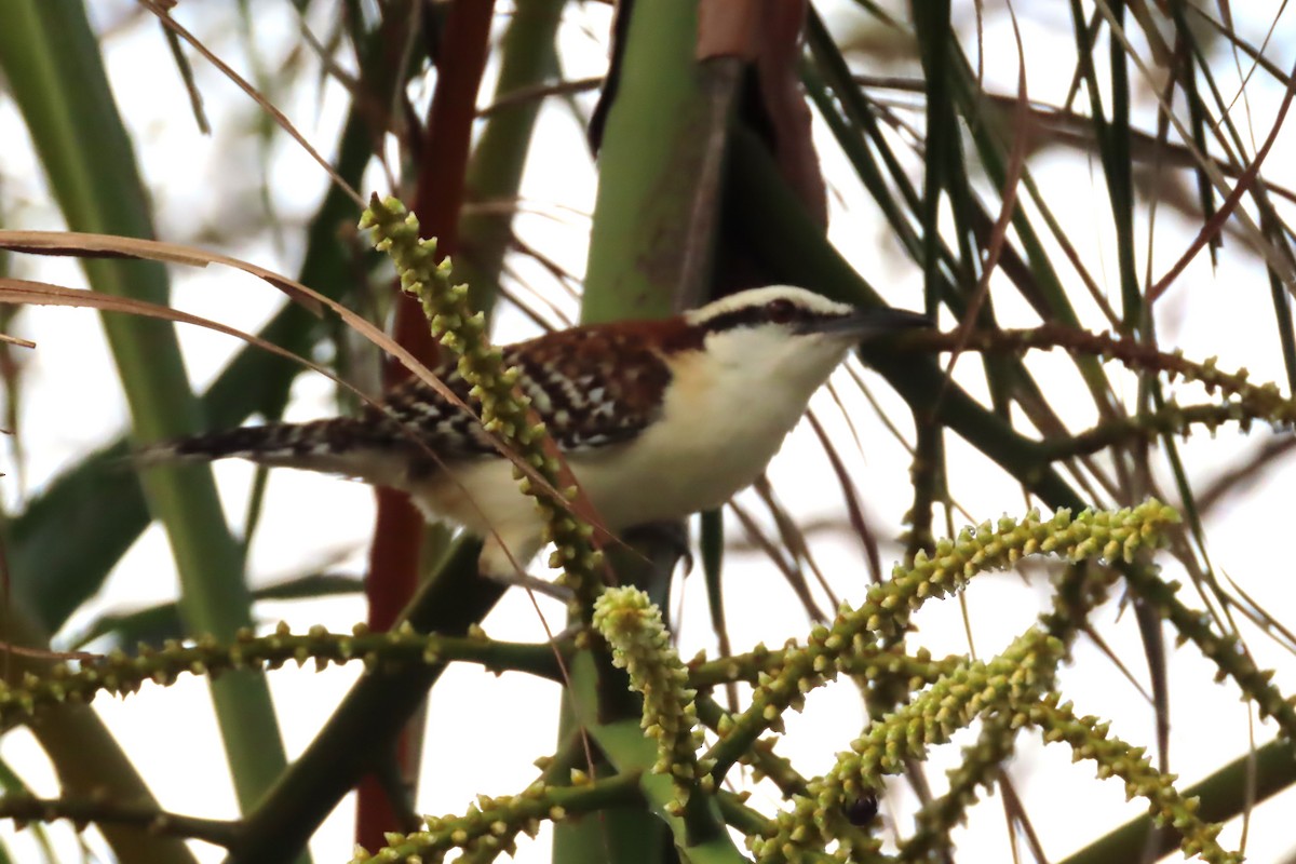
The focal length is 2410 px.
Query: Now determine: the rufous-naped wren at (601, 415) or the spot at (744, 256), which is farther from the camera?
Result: the rufous-naped wren at (601, 415)
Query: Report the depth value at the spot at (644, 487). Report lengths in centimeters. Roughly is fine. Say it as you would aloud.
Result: fifty centimetres
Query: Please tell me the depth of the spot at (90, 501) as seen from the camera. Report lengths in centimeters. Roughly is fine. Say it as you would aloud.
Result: forty-four centimetres
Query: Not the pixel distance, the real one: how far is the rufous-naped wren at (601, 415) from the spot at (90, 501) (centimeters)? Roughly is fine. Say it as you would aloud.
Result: twelve centimetres
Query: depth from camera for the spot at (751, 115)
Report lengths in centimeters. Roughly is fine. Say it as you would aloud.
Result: forty centimetres
